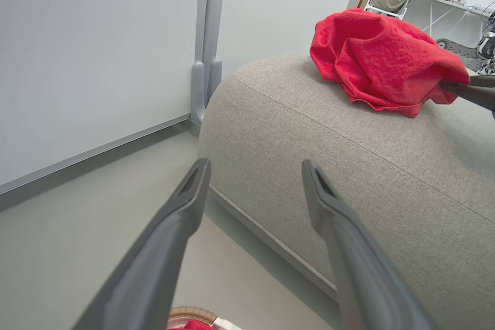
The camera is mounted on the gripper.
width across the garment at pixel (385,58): 6.9 in
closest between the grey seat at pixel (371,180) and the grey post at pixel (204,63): the grey seat
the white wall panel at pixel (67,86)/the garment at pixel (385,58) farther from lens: the white wall panel
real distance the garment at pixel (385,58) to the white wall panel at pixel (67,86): 20.3 in
